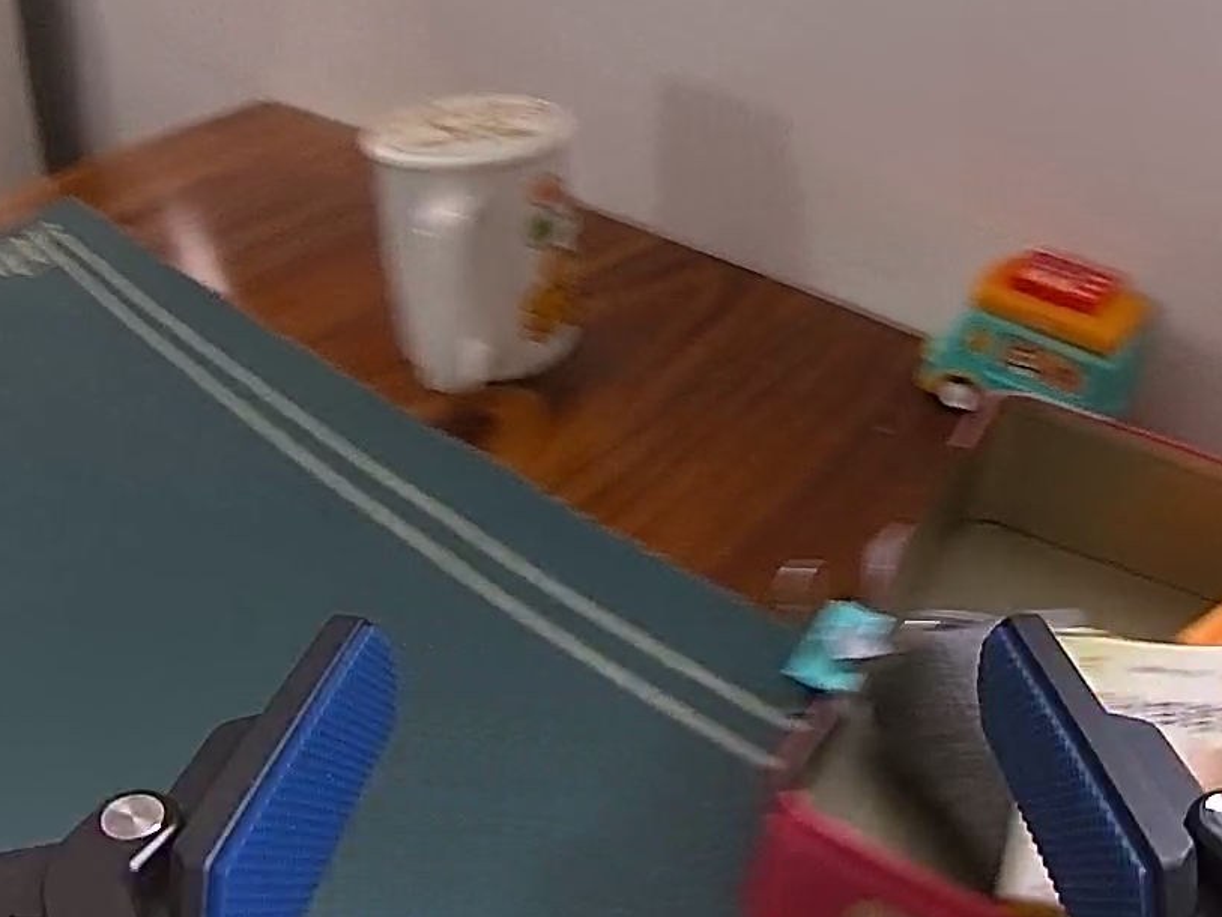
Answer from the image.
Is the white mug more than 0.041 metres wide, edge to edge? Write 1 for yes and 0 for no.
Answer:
1
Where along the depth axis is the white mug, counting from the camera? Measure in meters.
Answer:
0.336 metres.
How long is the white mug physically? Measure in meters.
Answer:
0.122 metres.
